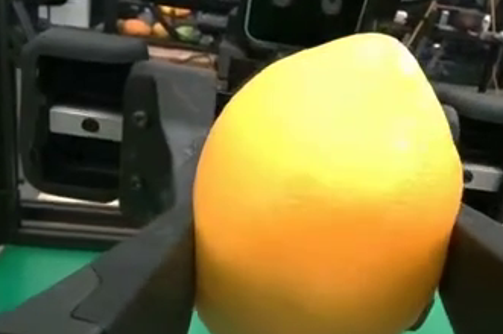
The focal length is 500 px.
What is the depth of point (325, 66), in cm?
9.3
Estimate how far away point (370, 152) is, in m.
0.086
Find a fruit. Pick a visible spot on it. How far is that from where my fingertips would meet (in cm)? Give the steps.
Where the fingertips would meet: at (328, 228), depth ≈ 10.9 cm
Fruit: at (325, 202), depth ≈ 8.5 cm
Ahead = object depth - fingertip depth = 8.5 - 10.9 = -2.4 cm
Right of the fingertips ≈ -0.3 cm
Down from the fingertips ≈ -0.8 cm
Distance = √(ahead² + right² + down²) = √((-2.4)² + (-0.3)² + (-0.8)²) = 2.5 cm
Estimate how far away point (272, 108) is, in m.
0.091
